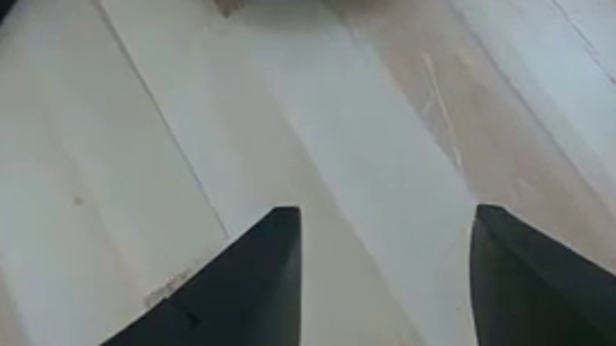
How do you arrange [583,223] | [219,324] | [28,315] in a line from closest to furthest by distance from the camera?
1. [219,324]
2. [583,223]
3. [28,315]

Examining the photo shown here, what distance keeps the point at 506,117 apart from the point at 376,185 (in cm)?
5.4

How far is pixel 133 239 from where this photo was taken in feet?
0.993

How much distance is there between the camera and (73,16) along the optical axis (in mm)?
323

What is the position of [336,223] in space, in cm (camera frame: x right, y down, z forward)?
(1.1, 1.9, 28.1)

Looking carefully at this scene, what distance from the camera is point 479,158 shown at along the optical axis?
26.9 centimetres

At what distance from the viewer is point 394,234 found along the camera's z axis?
0.275 m

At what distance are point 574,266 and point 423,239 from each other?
18.8 centimetres

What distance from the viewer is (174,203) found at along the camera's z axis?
300mm

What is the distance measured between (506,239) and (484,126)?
0.183 m

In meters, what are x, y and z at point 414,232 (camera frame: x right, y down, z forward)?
(0.040, 0.021, 0.273)

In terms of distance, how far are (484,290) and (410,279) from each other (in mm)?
176

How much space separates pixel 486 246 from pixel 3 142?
27.8 centimetres

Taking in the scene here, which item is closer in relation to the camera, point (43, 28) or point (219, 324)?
point (219, 324)

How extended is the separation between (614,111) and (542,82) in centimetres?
2.7

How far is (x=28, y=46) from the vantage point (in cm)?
32.8

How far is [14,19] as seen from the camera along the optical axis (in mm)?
332

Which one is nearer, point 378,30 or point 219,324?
point 219,324

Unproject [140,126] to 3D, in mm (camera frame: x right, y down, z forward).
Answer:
(-70, -20, 308)

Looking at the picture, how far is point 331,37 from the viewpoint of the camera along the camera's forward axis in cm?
29.0

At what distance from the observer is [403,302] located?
27.1 cm

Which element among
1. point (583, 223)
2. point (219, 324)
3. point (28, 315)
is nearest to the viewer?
point (219, 324)
